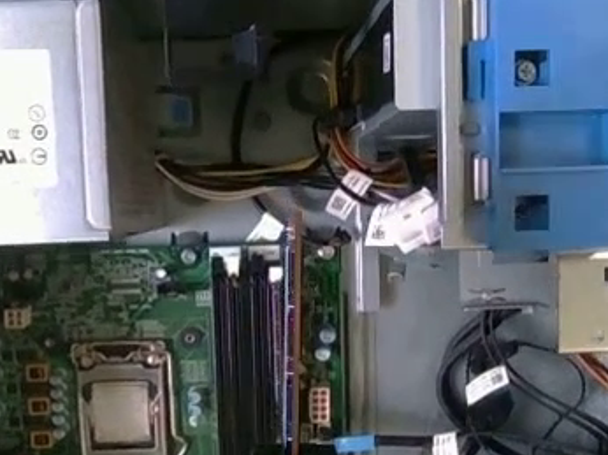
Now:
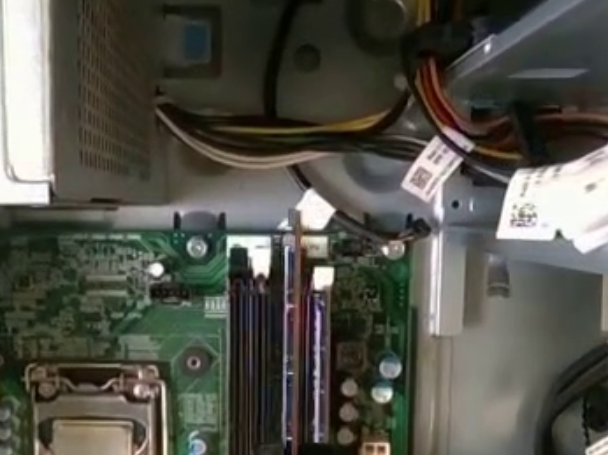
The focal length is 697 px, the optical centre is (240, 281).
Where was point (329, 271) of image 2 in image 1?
[280, 269]
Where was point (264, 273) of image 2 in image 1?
[235, 273]
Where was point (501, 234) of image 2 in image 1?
[367, 243]
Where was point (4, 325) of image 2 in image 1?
[54, 317]
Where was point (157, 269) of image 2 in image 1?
[161, 273]
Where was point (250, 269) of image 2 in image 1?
[225, 271]
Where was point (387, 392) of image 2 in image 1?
[326, 353]
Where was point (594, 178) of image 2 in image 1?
[410, 211]
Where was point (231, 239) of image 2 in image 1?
[211, 250]
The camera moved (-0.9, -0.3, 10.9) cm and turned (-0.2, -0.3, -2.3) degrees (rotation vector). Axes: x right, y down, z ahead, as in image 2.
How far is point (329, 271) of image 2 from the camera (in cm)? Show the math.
Match in image 1: (280, 269)
Lens distortion: small
With the camera's turn undone = (280, 269) rotated by (0.2, 0.3, 2.3) degrees = (284, 268)
Disparity in x = 284 − 329 = -45 px
Pixels from centre = 284 − 240 = 44 px
Depth = (focal length × move right − pixels from centre × move ahead) / disparity = (697 × (-0.9) − 44 × 10.9) / (-45) = (-627.3 − 479.6) / (-45) = -1106.9 / (-45) = 24.6 cm
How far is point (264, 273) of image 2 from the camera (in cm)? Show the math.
Match in image 1: (235, 273)
Lens distortion: small
With the camera's turn undone = (235, 273) rotated by (0.2, 0.3, 2.3) degrees = (239, 270)
Disparity in x = 239 − 264 = -25 px
Pixels from centre = 239 − 240 = -1 px
Depth = (focal length × move right − pixels from centre × move ahead) / disparity = (697 × (-0.9) − (-1) × 10.9) / (-25) = (-627.3 − (-10.9)) / (-25) = -616.4 / (-25) = 24.7 cm
